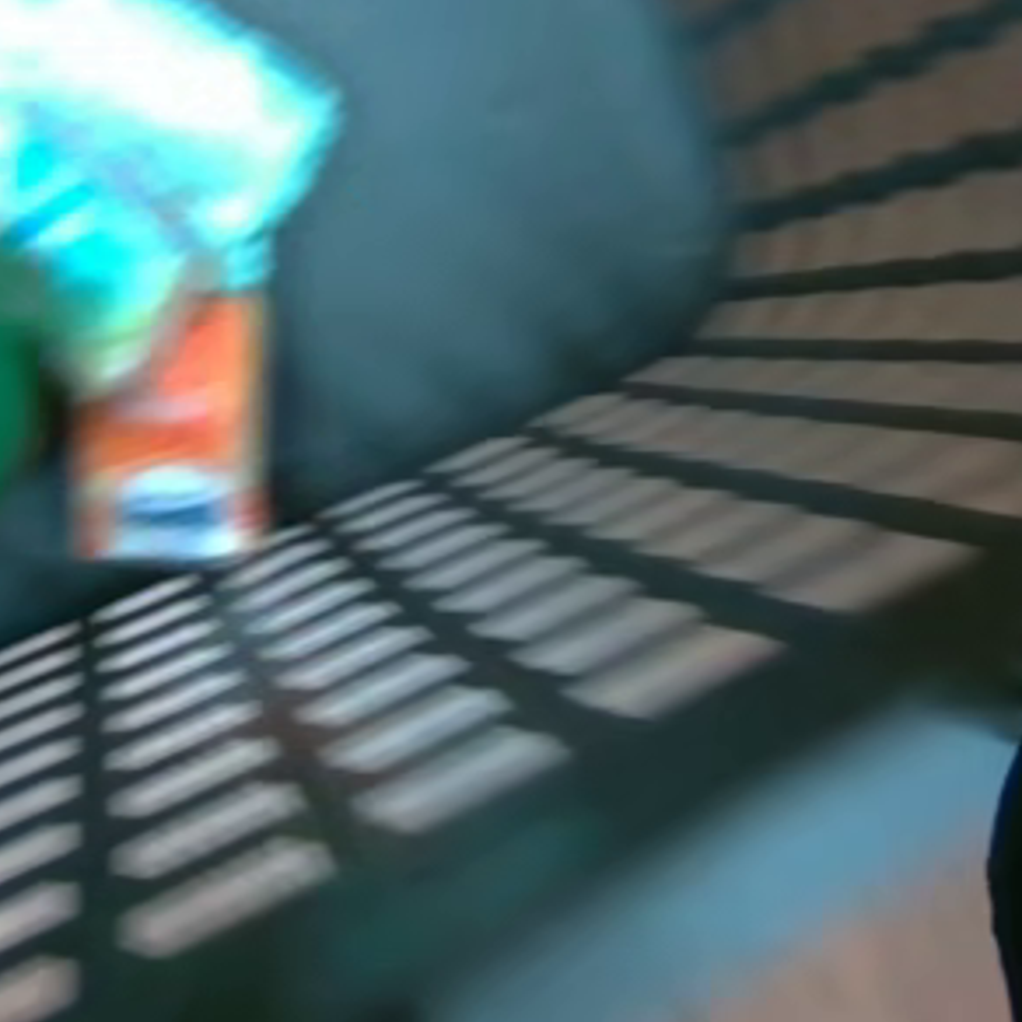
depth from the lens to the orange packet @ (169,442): 33 cm.
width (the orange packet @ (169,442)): 5 cm.
